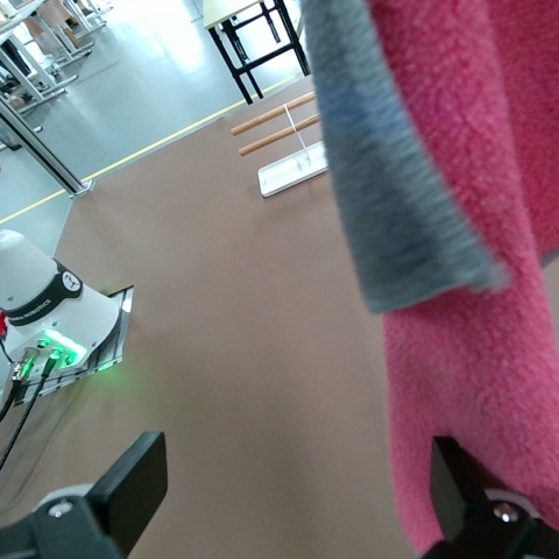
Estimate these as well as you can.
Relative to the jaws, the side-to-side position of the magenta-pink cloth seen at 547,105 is 2.8 in to the right.
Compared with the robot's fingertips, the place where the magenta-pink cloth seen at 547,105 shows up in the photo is higher.
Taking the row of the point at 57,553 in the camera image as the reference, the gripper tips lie above it.
